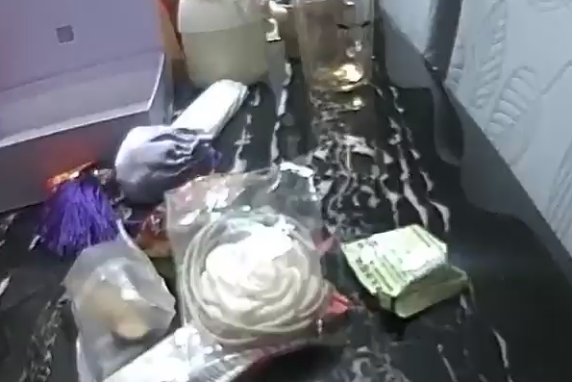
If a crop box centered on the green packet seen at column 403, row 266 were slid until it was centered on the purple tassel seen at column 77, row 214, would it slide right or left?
left
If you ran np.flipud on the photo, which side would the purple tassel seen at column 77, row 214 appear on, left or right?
left
